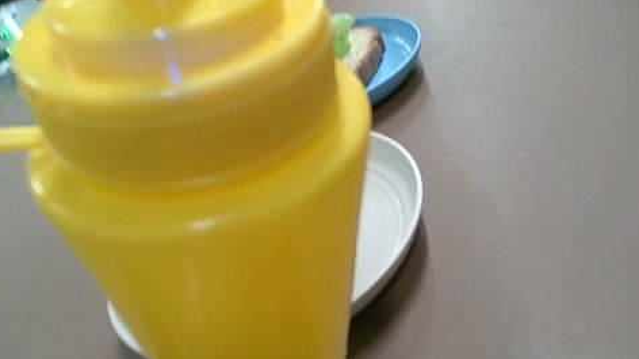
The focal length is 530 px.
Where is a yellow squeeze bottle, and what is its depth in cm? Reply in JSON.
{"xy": [196, 167], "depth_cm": 6.1}
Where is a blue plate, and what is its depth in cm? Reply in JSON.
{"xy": [402, 37], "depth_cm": 49.6}
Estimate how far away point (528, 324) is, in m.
0.233
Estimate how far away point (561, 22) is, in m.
0.451
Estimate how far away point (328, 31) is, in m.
0.066
